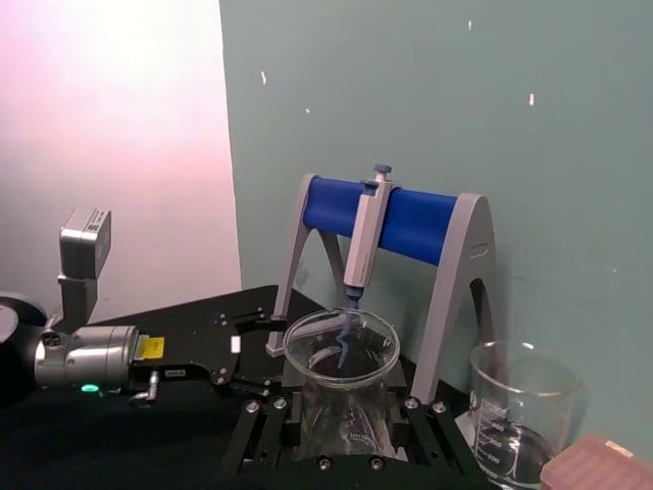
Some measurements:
> What's the distance from my viewpoint to the surface at 529,377, in inches? Format: JSON
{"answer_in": 15.6}
> Depth to the surface at 399,68, please. Use inches. Format: JSON
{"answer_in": 20.9}
> The surface at 245,282 is further than the surface at 208,476 by how much, in inches? Format: JSON
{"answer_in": 29.8}
